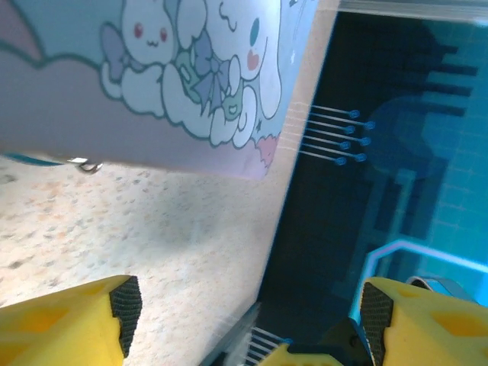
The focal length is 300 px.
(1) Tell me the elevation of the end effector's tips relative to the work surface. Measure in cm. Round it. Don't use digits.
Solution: Nine centimetres
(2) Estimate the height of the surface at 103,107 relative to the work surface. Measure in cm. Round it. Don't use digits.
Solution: Seven centimetres
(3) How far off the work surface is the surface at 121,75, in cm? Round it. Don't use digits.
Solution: Seven centimetres
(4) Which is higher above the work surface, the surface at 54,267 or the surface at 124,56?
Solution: The surface at 124,56
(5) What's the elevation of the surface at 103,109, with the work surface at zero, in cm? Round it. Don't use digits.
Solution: Seven centimetres
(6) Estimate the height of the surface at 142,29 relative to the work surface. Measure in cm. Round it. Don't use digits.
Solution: Seven centimetres
